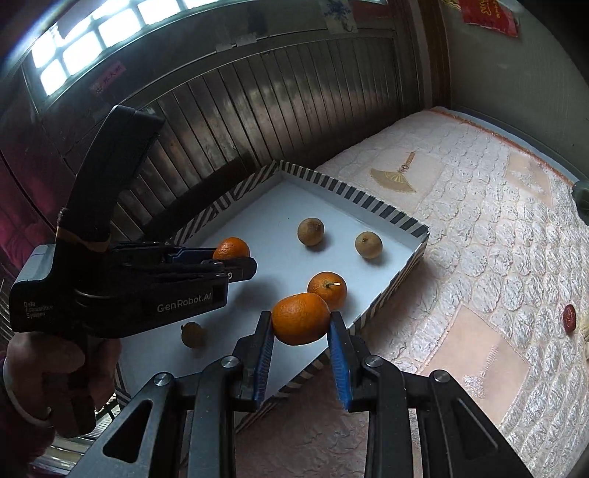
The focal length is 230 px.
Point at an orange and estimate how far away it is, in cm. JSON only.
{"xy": [301, 316], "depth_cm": 10.8}
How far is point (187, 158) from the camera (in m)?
0.251
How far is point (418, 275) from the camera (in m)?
0.182
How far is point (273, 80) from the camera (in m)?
0.248
